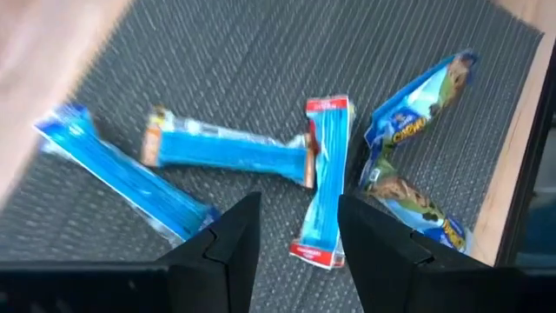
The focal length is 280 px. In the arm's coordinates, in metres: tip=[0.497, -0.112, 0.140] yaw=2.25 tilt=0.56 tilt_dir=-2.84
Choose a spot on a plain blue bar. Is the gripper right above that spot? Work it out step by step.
Plain blue bar: pixel (122, 174)
Spot straight below the gripper: (257, 207)
Offset right in the picture ≈ -0.099 m
Offset up in the picture ≈ 0.022 m
Picture right, in the arm's axes = (cos(yaw), sin(yaw)) = (cos(2.25), sin(2.25)) = (-0.628, 0.778)
Picture up, in the arm's axes = (-sin(yaw), cos(yaw)) = (-0.778, -0.628)
Move = offset right × picture right + offset up × picture up = -0.099 × (-0.628, 0.778) + 0.022 × (-0.778, -0.628) = (0.045, -0.091) m
New position = tip + move = (0.497, -0.112) + (0.045, -0.091) = (0.542, -0.203) m
Distance to move = √(0.045² + (-0.091)²) = 0.102 m
Lined up (within 0.02 m)? 0.102 ≥ 0.02, so no
